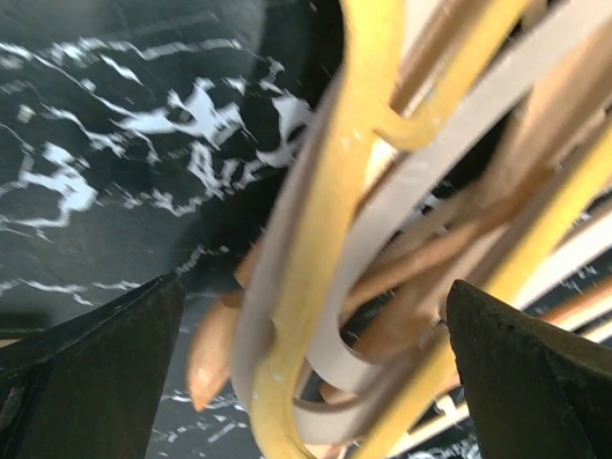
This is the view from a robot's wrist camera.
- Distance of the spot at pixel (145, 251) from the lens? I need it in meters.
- 0.178 meters
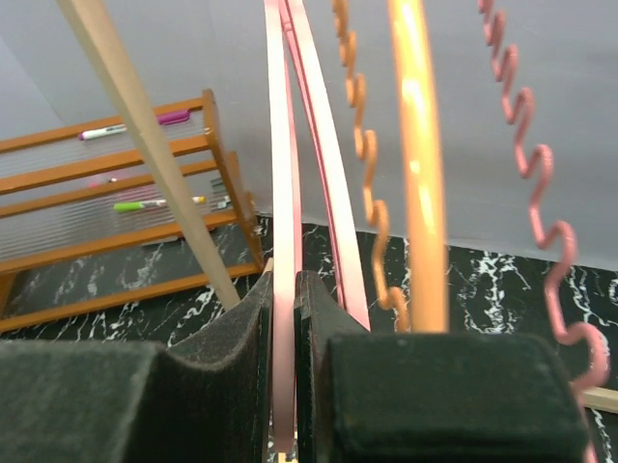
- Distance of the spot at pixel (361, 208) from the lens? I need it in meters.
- 0.685 meters
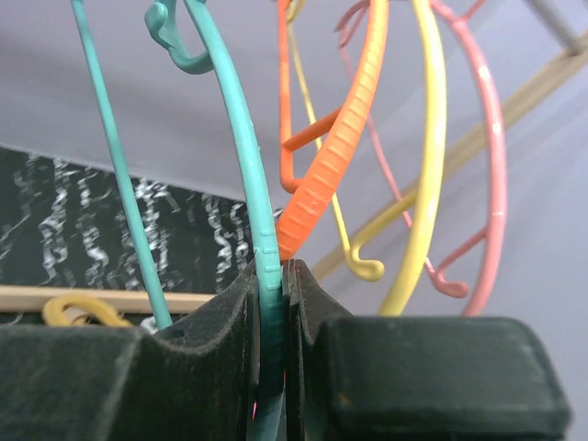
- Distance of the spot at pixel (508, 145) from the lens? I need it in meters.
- 0.447 meters
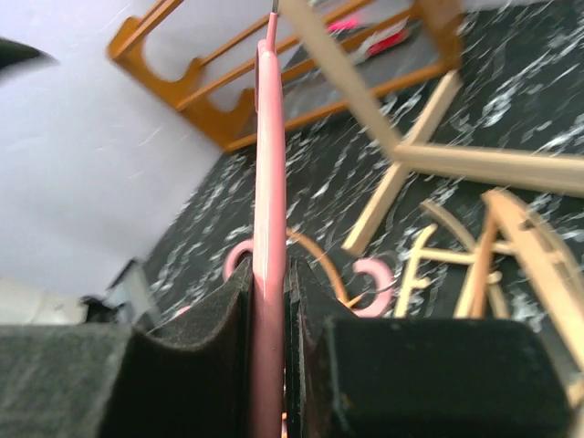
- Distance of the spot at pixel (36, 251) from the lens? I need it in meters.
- 0.762 meters
